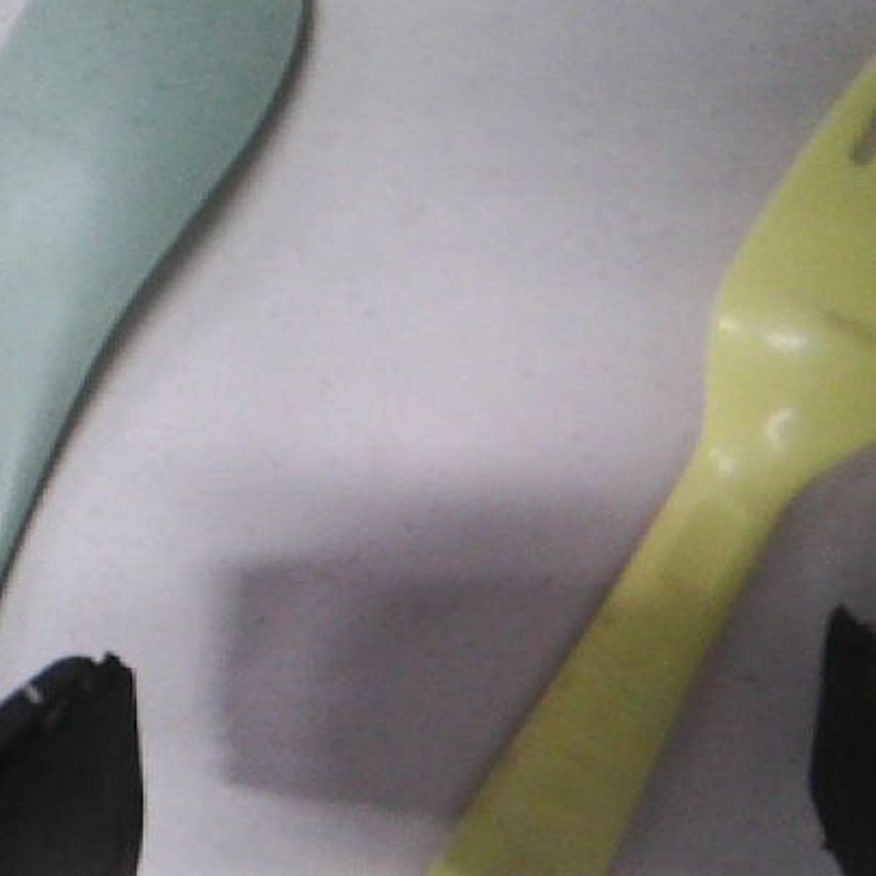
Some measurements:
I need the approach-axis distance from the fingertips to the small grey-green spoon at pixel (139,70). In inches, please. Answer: 1.4
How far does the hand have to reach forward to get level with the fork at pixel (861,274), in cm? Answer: 1.7
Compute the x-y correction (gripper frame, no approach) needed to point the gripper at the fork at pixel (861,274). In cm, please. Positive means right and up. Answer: [4.1, 4.6]
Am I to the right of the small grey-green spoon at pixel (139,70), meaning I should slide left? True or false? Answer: True.
